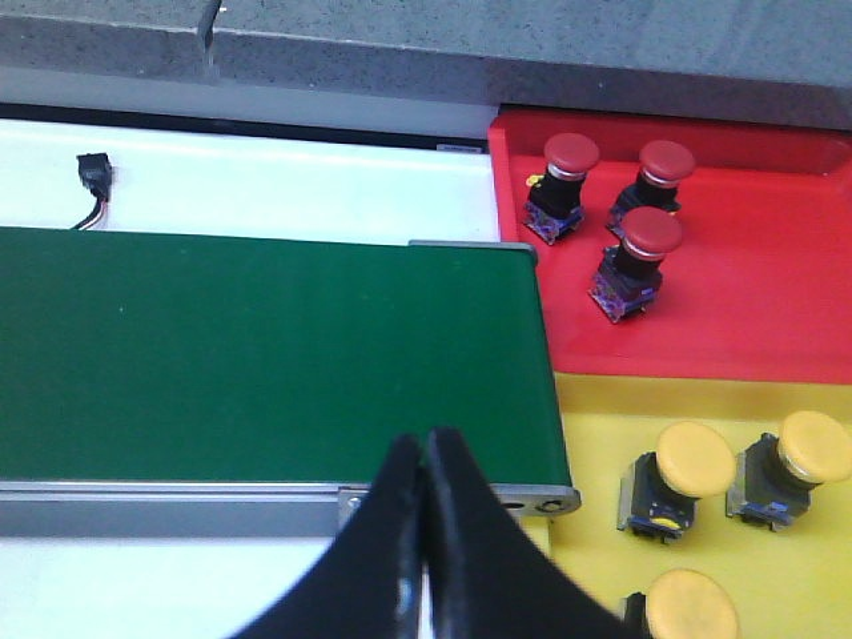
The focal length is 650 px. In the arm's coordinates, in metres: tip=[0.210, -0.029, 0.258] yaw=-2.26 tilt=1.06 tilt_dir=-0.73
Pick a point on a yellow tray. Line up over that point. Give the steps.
Yellow tray: pixel (788, 579)
Where the gripper would land: below the picture
Offset right in the picture ≈ 0.206 m
Offset up in the picture ≈ 0.064 m
Picture right, in the arm's axes = (cos(yaw), sin(yaw)) = (cos(-2.26), sin(-2.26)) = (-0.636, -0.772)
Picture up, in the arm's axes = (-sin(yaw), cos(yaw)) = (0.772, -0.636)
Move = offset right * picture right + offset up * picture up = 0.206 * (-0.636, -0.772) + 0.064 * (0.772, -0.636) = (-0.082, -0.200) m
Goal = tip + move = (0.210, -0.029) + (-0.082, -0.200) = (0.128, -0.229) m
Distance to move = sqrt((-0.082)^2 + (-0.200)^2) = 0.216 m
Lined up to begin with (within 0.02 m)? 0.216 >= 0.02, so no
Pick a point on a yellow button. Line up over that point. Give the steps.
Yellow button: pixel (696, 462)
Where the gripper would land: below the picture
Offset right in the picture ≈ 0.135 m
Offset up in the picture ≈ 0.091 m
Picture right, in the arm's axes = (cos(yaw), sin(yaw)) = (cos(-2.26), sin(-2.26)) = (-0.636, -0.772)
Picture up, in the arm's axes = (-sin(yaw), cos(yaw)) = (0.772, -0.636)
Move = offset right * picture right + offset up * picture up = 0.135 * (-0.636, -0.772) + 0.091 * (0.772, -0.636) = (-0.016, -0.162) m
Goal = tip + move = (0.210, -0.029) + (-0.016, -0.162) = (0.194, -0.191) m
Distance to move = sqrt((-0.016)^2 + (-0.162)^2) = 0.163 m
Lined up to begin with (within 0.02 m)? 0.163 >= 0.02, so no
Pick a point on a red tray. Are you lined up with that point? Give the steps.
Red tray: pixel (752, 305)
Where the gripper would land: below the picture
Offset right in the picture ≈ 0.247 m
Offset up in the picture ≈ 0.252 m
Picture right, in the arm's axes = (cos(yaw), sin(yaw)) = (cos(-2.26), sin(-2.26)) = (-0.636, -0.772)
Picture up, in the arm's axes = (-sin(yaw), cos(yaw)) = (0.772, -0.636)
Move = offset right * picture right + offset up * picture up = 0.247 * (-0.636, -0.772) + 0.252 * (0.772, -0.636) = (0.037, -0.351) m
Goal = tip + move = (0.210, -0.029) + (0.037, -0.351) = (0.247, -0.380) m
Distance to move = sqrt(0.037^2 + (-0.351)^2) = 0.353 m
Lined up (within 0.02 m)? 0.353 >= 0.02, so no
